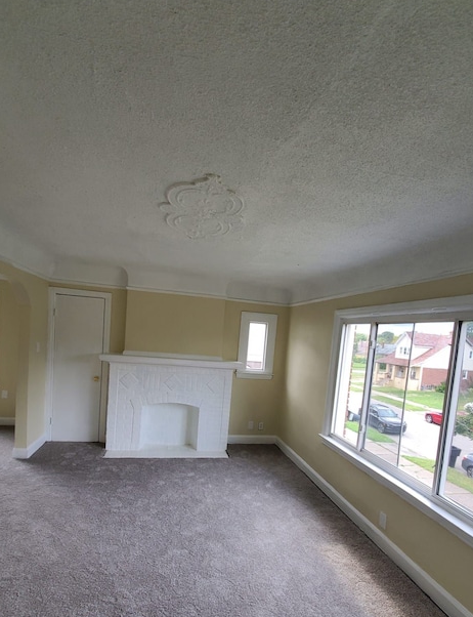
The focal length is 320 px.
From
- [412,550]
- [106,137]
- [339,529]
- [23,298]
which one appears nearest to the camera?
[106,137]

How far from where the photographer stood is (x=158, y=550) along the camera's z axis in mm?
2207

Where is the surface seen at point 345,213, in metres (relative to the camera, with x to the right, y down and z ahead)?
(0.66, -0.55, 2.05)

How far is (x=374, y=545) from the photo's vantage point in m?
2.43

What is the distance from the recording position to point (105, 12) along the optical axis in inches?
36.9

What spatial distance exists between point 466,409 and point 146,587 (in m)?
2.38

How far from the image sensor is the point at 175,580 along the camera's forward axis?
1.92m

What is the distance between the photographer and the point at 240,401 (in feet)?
16.1

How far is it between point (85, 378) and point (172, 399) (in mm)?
1240

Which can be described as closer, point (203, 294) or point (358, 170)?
point (358, 170)

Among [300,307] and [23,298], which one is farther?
[300,307]

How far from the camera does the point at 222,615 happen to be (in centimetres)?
167

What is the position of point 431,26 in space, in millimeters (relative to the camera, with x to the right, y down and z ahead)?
(476, -670, 884)

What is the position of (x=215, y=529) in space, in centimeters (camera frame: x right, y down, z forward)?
(-18, 189, 252)

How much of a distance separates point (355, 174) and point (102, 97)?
108cm

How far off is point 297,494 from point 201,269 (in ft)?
9.35

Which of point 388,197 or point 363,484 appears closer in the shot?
point 388,197

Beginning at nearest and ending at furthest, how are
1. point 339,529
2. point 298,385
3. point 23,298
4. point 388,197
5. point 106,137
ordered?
1. point 106,137
2. point 388,197
3. point 339,529
4. point 23,298
5. point 298,385

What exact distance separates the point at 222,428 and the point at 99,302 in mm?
2421

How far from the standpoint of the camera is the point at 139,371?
419 centimetres

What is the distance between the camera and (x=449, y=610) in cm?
177

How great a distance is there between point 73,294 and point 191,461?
271 cm

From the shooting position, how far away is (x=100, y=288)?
4.53 meters
